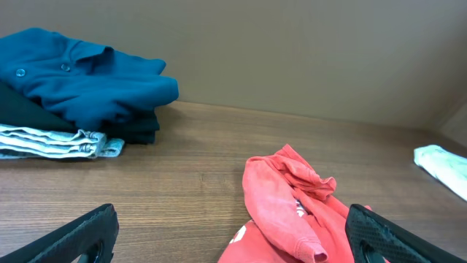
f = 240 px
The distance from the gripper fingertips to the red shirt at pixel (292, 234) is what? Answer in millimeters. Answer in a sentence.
From the end effector fingertips to the red shirt at pixel (292, 234) it is 192 mm.
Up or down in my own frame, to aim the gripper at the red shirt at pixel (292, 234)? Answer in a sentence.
In the gripper's frame, pointing straight at the red shirt at pixel (292, 234) requires the gripper to move down.
